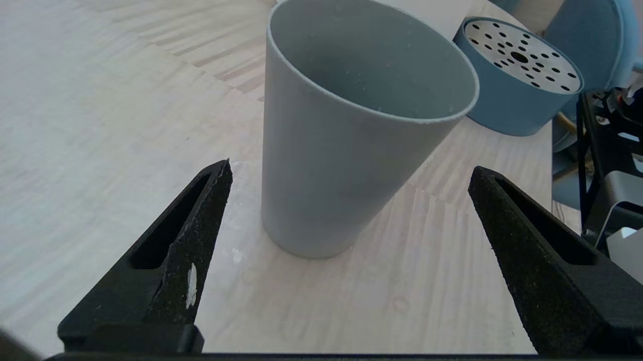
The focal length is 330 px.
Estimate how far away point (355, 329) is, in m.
0.164
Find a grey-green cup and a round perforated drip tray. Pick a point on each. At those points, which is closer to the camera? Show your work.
Grey-green cup: at (373, 88), depth ≈ 16.1 cm
Round perforated drip tray: at (519, 53), depth ≈ 31.1 cm
Compare the depths: 16.1 < 31.1
Answer: grey-green cup
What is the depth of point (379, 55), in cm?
15.2
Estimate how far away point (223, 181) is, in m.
0.119
